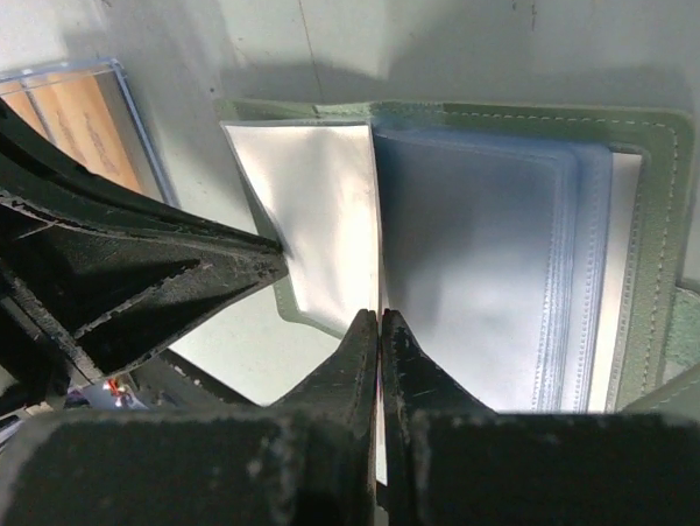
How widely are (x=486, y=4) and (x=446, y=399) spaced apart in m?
0.09

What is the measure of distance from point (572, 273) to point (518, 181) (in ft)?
0.09

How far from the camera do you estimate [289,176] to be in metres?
0.18

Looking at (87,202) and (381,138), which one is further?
(87,202)

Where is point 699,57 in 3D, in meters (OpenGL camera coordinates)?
(0.066, 0.039, -0.089)

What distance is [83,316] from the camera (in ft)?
0.61

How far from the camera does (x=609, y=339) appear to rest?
129mm

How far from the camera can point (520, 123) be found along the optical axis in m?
0.12

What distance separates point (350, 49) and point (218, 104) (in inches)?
2.99

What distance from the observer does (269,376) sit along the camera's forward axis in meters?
0.30

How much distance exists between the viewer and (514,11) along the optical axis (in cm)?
10.9

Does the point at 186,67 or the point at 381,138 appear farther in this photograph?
the point at 186,67

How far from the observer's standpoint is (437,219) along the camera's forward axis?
14.7 centimetres

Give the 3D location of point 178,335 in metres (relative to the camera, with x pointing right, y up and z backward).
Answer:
(-0.067, -0.028, -0.201)

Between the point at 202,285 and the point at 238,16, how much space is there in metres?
0.10

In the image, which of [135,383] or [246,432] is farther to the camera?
[135,383]

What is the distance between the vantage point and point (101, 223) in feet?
0.56
